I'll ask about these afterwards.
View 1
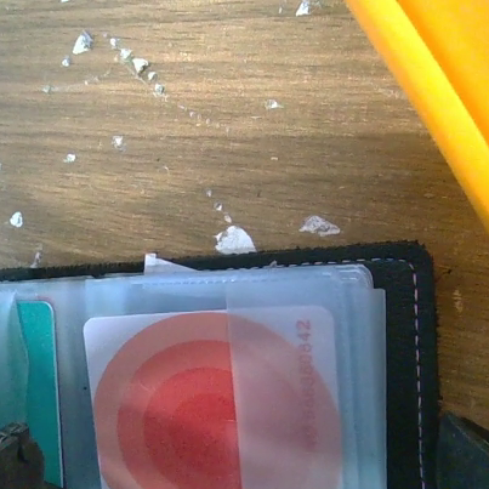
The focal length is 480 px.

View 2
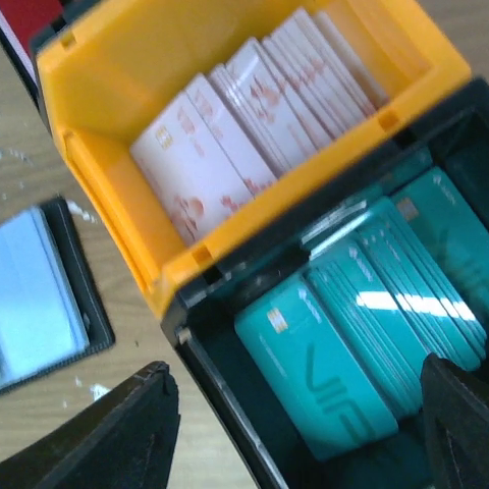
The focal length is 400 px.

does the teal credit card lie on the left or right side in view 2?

right

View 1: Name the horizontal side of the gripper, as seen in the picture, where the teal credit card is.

left

